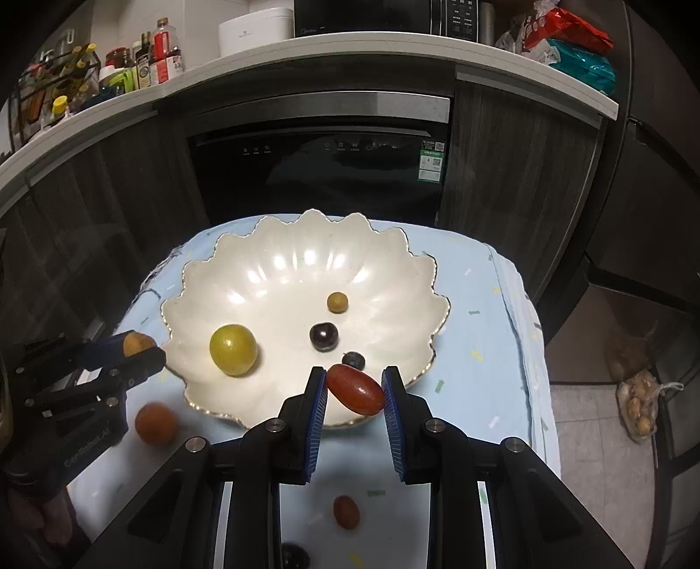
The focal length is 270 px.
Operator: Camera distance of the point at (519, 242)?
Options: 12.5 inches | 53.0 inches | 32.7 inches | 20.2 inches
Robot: 20.2 inches
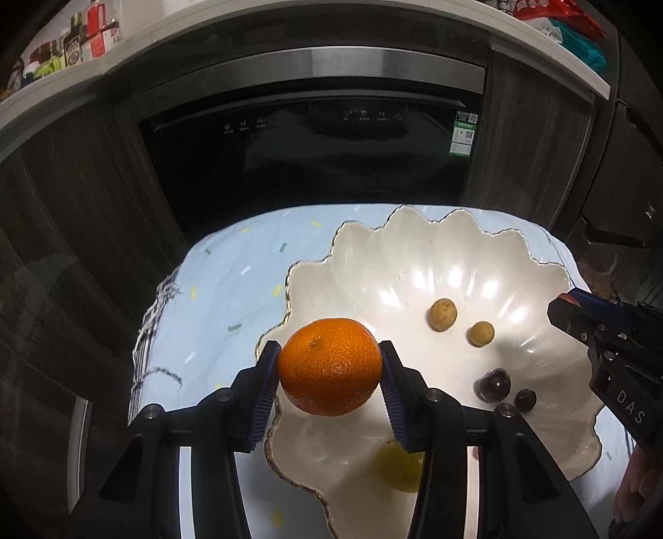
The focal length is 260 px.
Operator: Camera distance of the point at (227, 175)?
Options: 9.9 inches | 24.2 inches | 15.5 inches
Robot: 15.5 inches
